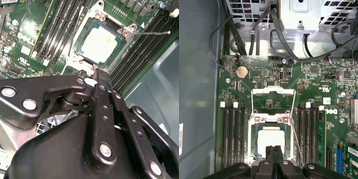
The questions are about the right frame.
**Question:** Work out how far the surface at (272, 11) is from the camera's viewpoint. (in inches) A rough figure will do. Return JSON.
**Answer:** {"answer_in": 8}

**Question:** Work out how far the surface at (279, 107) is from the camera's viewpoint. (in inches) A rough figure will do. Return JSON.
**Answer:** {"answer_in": 10}

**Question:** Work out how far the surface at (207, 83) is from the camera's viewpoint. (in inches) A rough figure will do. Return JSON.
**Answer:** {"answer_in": 8}

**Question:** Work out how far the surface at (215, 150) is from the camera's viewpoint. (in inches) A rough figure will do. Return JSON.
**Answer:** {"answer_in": 10}

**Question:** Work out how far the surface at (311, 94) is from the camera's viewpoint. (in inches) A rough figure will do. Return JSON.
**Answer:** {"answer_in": 10}

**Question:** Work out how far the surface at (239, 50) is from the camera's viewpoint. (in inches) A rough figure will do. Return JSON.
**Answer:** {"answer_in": 10}

